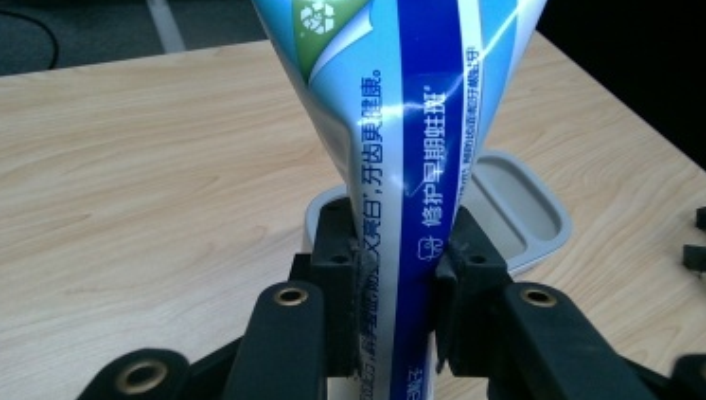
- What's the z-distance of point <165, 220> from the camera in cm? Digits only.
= 31.4
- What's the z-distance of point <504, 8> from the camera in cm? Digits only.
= 7.1
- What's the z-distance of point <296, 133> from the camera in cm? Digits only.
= 39.7
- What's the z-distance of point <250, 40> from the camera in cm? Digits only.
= 152.5
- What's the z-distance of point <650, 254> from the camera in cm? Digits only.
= 39.1
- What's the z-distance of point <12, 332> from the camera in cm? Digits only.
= 24.9
